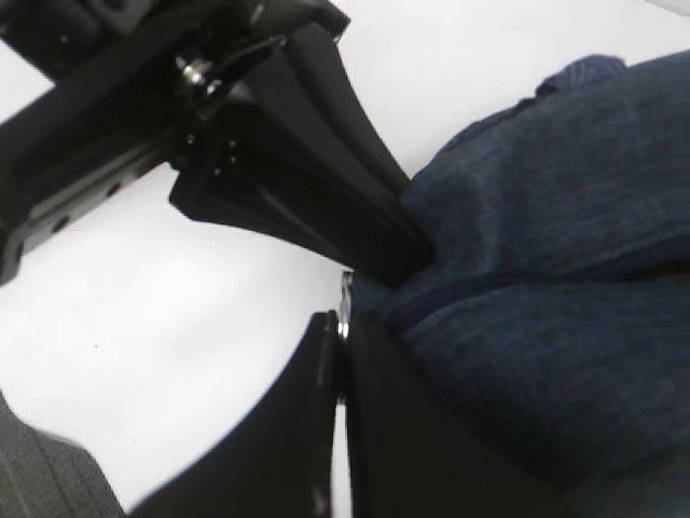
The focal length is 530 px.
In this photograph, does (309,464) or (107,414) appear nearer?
(309,464)

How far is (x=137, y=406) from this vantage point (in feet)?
0.999

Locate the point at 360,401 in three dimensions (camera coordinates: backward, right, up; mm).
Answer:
(-84, 2, -26)

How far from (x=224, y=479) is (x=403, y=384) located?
3.5 cm

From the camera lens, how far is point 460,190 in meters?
0.140

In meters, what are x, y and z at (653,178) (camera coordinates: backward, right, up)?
(-0.124, 0.071, 0.014)

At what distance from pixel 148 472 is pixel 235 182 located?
204 millimetres

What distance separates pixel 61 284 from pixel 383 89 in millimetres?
301

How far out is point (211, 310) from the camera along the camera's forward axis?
341 millimetres

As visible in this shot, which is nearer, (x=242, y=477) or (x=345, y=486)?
(x=242, y=477)

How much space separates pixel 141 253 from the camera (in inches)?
14.82

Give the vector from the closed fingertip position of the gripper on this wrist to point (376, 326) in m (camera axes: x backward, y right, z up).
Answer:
(0.012, 0.007, 0.007)

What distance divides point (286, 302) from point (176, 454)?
106 millimetres

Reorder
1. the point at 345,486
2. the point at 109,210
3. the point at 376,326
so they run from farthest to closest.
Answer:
the point at 109,210
the point at 345,486
the point at 376,326

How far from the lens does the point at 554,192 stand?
13.2 cm

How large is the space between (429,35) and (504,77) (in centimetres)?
9.7

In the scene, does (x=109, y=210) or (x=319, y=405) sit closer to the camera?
(x=319, y=405)

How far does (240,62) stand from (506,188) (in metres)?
0.075

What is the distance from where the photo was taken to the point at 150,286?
1.172 ft

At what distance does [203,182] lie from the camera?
15.1cm

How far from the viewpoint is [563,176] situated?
0.132m

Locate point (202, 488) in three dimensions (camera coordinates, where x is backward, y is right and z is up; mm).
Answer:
(-60, -16, -28)

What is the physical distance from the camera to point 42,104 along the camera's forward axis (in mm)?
115

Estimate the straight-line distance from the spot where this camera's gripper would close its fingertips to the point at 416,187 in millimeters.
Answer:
52

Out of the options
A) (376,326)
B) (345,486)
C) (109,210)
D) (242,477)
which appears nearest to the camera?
(242,477)

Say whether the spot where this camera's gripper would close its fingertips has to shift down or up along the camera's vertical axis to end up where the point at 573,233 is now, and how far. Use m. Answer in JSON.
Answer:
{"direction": "up", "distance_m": 0.027}

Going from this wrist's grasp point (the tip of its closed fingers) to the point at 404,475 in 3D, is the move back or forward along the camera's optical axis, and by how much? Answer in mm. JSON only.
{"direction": "back", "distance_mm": 58}
